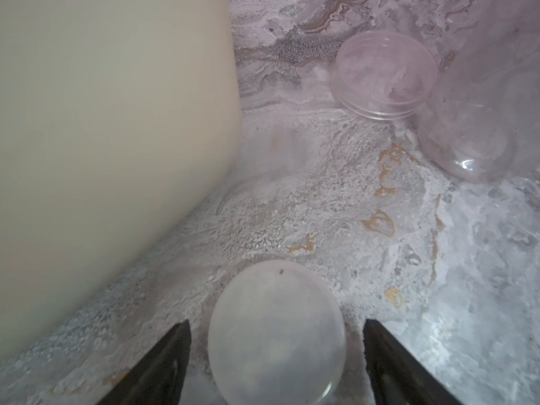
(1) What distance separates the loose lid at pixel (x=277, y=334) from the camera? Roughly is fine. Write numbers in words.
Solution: Four inches.
